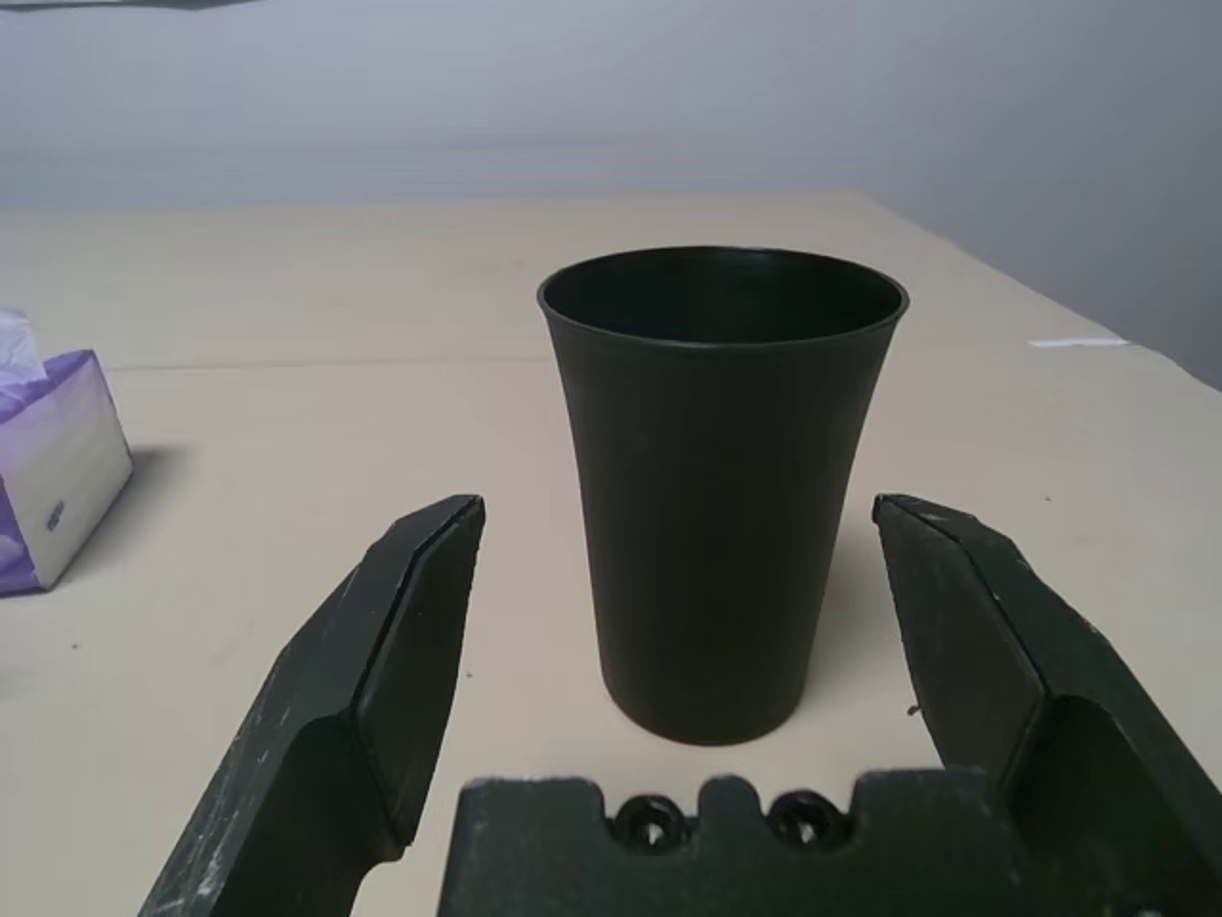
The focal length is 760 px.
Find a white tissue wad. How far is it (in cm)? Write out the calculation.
Position in the image: (65, 459)
Edges: (65, 354), (65, 566)
Size in pixels = 566 - 354 = 212 px
Physical size ≈ 8.5 cm
Depth = focal length × physical size / size in pixels = 760 × 8.5 / 212 = 30.5 cm
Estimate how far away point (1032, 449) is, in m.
0.352
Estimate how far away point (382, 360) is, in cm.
47.0
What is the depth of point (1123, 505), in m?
0.308
